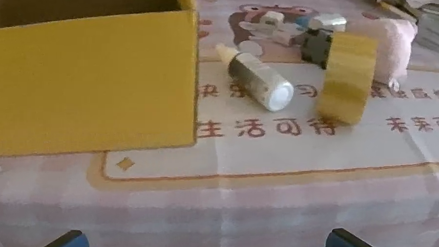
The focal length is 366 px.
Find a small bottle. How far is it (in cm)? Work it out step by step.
Position in the image: (261, 81)
Endpoints: (241, 88), (262, 62)
Size in the image = √((262 - 241)² + (88 - 62)²) = 33 px
True size ≈ 3.4 cm
Distance = focal length · true size / size in the image = 366 · 3.4 / 33 = 37.7 cm
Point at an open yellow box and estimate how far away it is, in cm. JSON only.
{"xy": [51, 81], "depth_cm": 26.1}
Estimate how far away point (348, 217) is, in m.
0.279
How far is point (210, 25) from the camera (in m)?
0.521
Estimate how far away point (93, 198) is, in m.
0.263
